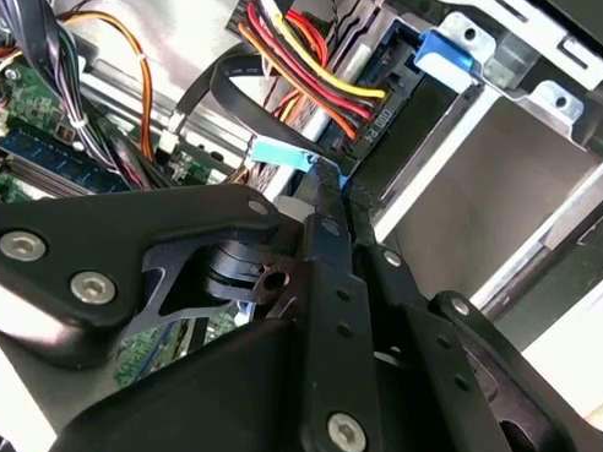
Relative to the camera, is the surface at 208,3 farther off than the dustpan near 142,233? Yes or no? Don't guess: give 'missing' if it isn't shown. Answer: missing
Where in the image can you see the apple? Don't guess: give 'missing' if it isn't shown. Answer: missing
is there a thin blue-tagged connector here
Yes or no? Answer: Yes.
